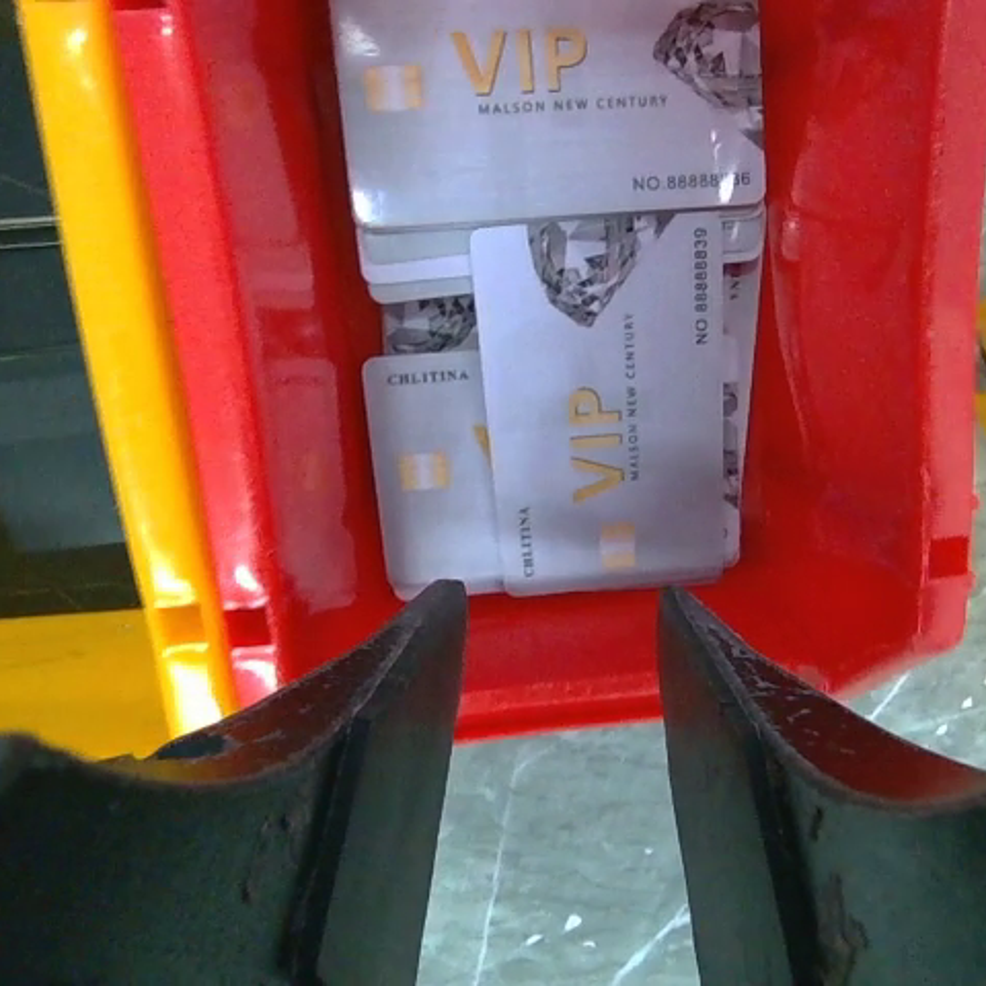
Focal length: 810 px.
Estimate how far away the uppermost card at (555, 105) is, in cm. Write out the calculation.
Real span ≈ 8.4 cm
Edges: (343, 115), (760, 97)
Apparent span = √((760 − 343)² + (115 − 97)²) = 417 px
Distance from the camera = focal length × real span ÷ apparent span = 810 × 8.4 ÷ 417 = 16.3 cm
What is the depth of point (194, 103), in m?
0.105
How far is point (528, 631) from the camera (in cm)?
18.4
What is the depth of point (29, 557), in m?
0.188
